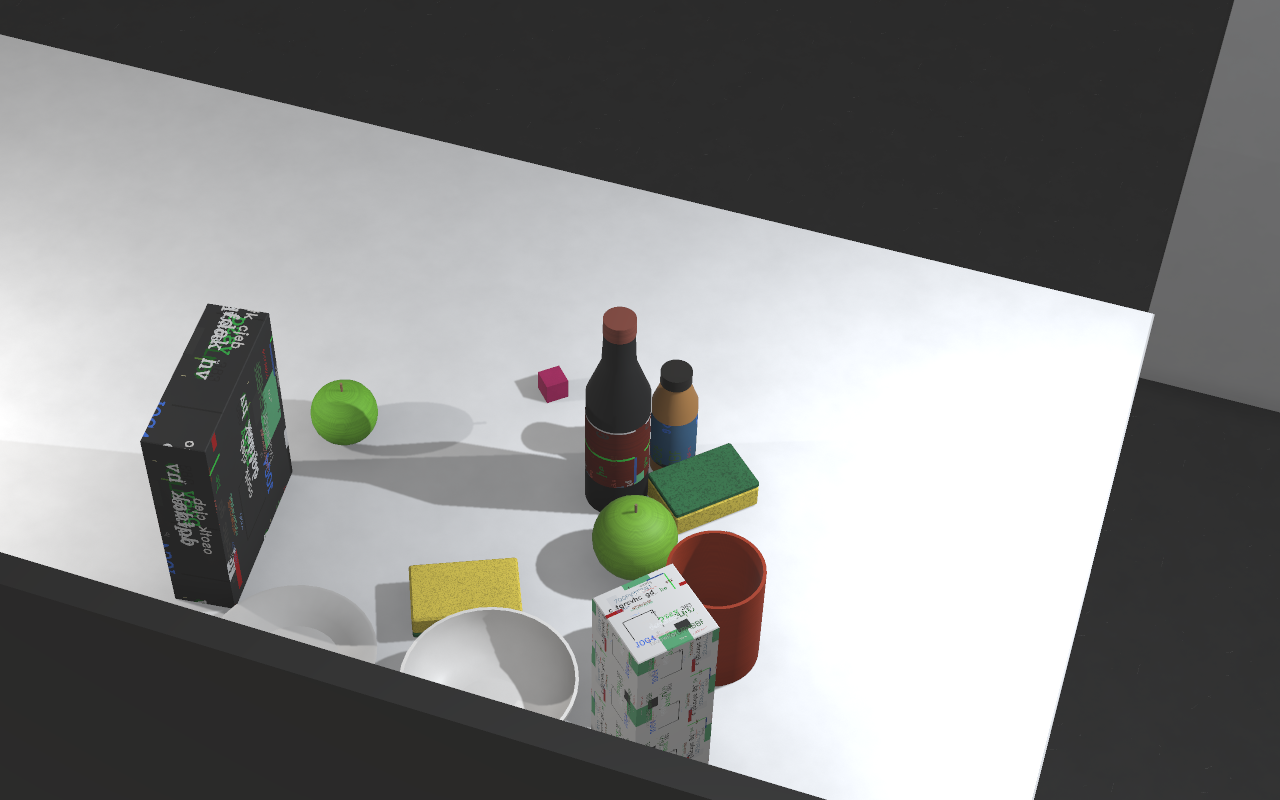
[request] Which is nearer to the camera, would you say: the box at [654, 665] or the bottle at [617, 416]? Answer in a sentence.
[reply] The box is the nearer one.
[request] Find the distance between the sponge at [704, 487] and the camera. Use feet. Tell me briefly.
[reply] Roughly 6.5 ft from the viewpoint.
[request] What distance separates pixel [329, 595] from the camera in feet? Answer in a sentence.
[reply] The camera is 6.2 ft from pixel [329, 595].
[request] Distance of pixel [1021, 567] from the lens in feet? Tell me briefly.
[reply] 6.4 ft.
